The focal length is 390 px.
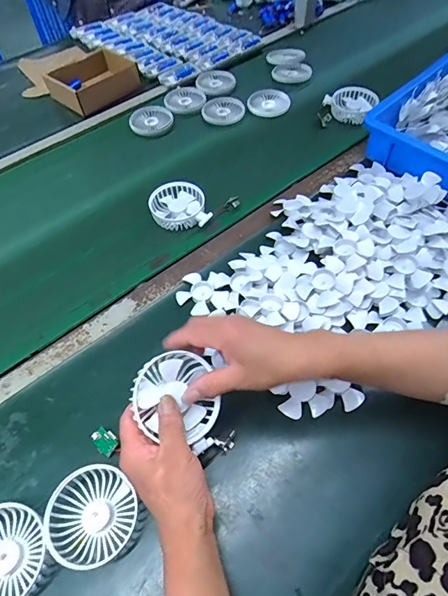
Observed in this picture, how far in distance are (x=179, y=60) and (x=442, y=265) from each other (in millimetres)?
725

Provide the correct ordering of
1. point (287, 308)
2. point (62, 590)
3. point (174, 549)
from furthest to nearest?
point (287, 308) → point (62, 590) → point (174, 549)

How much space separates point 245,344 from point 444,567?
0.213 meters

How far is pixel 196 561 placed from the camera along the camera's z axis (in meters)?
0.317

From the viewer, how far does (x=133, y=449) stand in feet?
1.165

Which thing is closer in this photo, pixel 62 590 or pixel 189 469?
pixel 189 469

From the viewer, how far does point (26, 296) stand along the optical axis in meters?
0.630

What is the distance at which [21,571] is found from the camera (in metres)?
0.378

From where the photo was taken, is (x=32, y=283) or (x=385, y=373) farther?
(x=32, y=283)

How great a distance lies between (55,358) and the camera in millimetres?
515

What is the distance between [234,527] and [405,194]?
1.690 ft

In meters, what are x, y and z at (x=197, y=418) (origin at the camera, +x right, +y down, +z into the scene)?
(-0.027, 0.124, 0.401)

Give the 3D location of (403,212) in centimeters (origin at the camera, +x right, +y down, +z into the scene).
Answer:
(26.9, -12.8, 58.4)

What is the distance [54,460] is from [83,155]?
54.2cm

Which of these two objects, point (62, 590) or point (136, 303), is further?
point (136, 303)

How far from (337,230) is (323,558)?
40.2 cm

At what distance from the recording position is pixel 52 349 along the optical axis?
522mm

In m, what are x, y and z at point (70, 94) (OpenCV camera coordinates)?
(-0.308, -0.409, 0.784)

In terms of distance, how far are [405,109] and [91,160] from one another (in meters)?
0.585

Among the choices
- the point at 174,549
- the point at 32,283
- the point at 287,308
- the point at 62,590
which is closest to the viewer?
the point at 174,549

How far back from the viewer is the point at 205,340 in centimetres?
36.8

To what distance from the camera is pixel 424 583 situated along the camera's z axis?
0.269 meters

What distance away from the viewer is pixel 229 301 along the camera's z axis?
0.542 m
